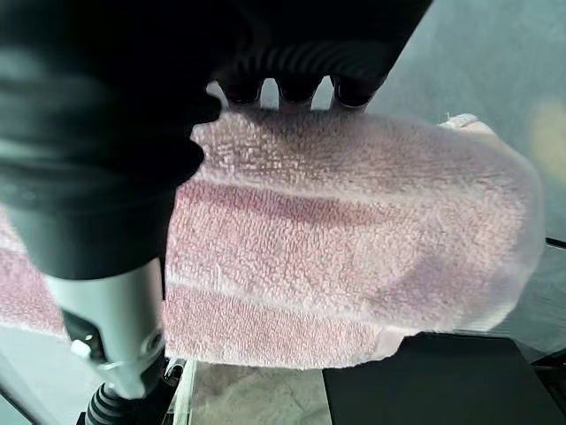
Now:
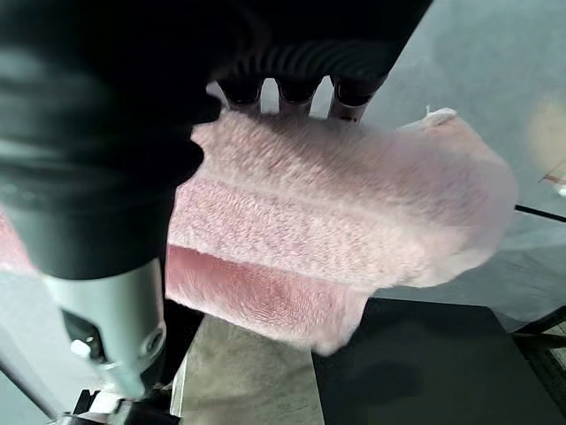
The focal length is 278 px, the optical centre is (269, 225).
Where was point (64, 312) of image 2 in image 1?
on the gripper
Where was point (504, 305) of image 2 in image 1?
[527, 335]
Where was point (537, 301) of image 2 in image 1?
[561, 332]
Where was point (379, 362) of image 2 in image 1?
[400, 403]
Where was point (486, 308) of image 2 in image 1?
[508, 339]
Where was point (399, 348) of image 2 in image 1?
[420, 386]
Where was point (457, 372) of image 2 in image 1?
[482, 412]
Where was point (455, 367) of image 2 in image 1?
[479, 407]
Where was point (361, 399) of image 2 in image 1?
out of view
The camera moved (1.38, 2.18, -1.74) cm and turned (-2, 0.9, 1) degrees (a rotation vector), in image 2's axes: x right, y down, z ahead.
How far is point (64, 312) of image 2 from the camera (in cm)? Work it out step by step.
In image 1: it moves with the camera, so can't triangulate
Depth by eye ≈ 6.9 cm
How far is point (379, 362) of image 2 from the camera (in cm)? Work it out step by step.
In image 1: (400, 403)
Lens distortion: small
Corrected for the turn = (400, 403) rotated by (2, -0.9, -1) degrees = (395, 386)
Disparity in y = 386 − 362 = 24 px
Pixels from centre = 386 − 225 = 161 px
Depth = (focal length × move down − pixels from centre × move ahead) / disparity = (278 × 2.18 − 161 × (-1.74)) / 24 = (606.04 − (-280.14)) / 24 = 886.18 / 24 = 36.9 cm
